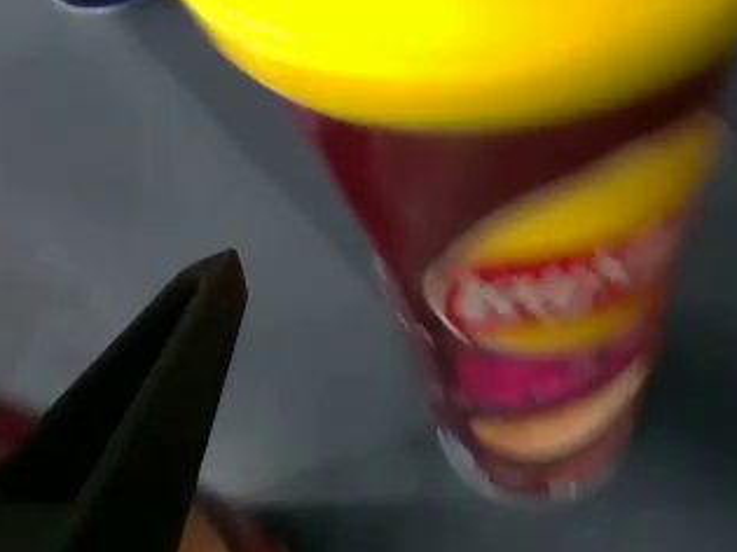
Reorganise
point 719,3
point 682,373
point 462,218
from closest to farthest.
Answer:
point 719,3, point 462,218, point 682,373

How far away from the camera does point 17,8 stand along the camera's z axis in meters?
0.412

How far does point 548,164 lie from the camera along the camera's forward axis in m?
0.075

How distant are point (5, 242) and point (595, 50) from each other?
32.3 cm

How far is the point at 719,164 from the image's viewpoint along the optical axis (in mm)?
286

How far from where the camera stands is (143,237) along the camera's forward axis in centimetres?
32.7

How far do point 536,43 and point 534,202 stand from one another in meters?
0.023

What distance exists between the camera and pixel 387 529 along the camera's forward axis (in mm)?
250

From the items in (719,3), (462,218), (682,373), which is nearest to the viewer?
(719,3)

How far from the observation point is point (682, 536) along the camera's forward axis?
0.229m

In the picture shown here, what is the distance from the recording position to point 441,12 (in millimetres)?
63

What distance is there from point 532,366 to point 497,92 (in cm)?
6.7

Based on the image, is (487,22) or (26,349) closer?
(487,22)

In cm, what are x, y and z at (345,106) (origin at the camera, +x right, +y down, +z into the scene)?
(-0.2, -1.5, 6.9)

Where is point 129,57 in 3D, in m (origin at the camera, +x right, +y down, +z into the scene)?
(-0.109, -0.101, 0.380)

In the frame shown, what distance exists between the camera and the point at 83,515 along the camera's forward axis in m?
0.079

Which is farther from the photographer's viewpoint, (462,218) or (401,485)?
(401,485)

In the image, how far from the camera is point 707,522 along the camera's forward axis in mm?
230

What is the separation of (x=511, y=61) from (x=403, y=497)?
21.2cm

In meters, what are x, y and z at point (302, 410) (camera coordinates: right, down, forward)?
(-0.022, 0.048, 0.276)

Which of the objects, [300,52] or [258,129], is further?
[258,129]

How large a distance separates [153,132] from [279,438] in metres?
0.157

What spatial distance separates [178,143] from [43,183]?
2.33 inches
